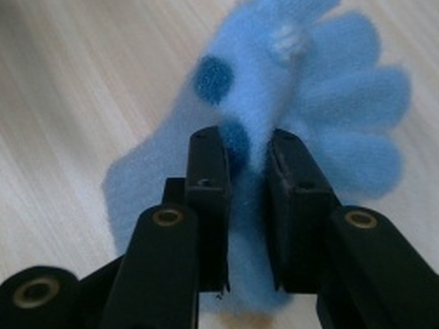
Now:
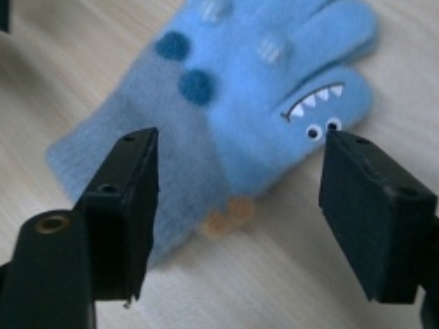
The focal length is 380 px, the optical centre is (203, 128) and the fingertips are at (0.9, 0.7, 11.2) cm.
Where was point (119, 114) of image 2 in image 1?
[154, 150]
